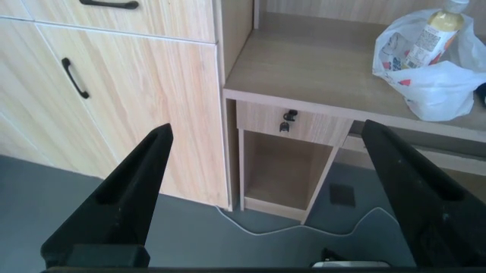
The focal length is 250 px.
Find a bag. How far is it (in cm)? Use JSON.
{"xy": [436, 86], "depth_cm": 45.7}
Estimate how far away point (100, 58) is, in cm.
55.7
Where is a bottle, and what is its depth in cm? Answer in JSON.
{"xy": [446, 20], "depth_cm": 50.0}
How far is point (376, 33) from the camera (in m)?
0.708
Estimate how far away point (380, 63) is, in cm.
57.4
